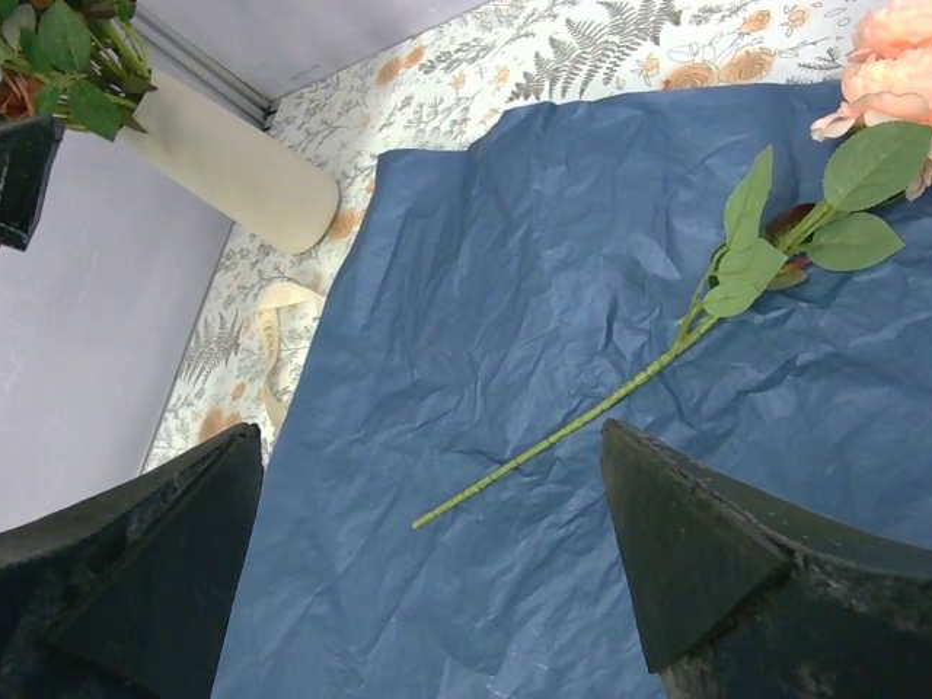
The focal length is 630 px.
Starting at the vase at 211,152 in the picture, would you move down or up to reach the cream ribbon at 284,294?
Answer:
Down
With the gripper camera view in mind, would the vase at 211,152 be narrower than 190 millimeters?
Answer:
Yep
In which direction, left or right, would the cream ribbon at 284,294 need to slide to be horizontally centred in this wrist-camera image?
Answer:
Right
